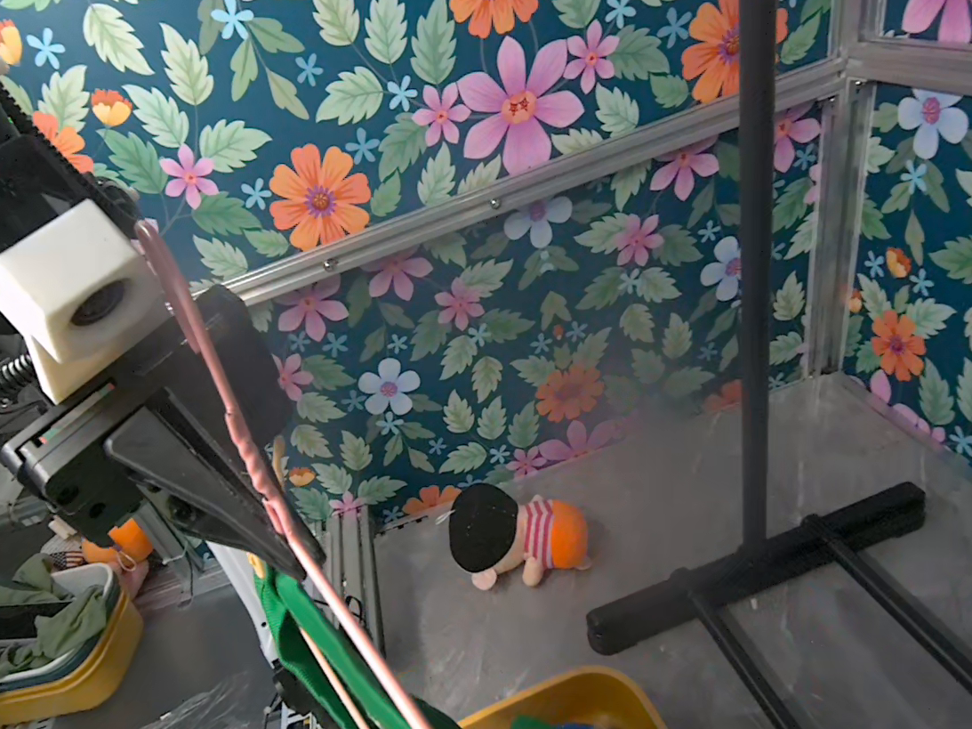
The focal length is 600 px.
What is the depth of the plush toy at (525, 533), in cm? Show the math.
Real size ≈ 16.9 cm
Edge pixels: (450, 538), (586, 530)
Size in pixels = √((586 − 450)² + (538 − 530)²) = 136 px
Distance = focal length × real size ÷ size in pixels = 600 × 16.9 ÷ 136 = 74.6 cm
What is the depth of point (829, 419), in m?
0.832
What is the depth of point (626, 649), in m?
0.668
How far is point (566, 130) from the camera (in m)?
0.708
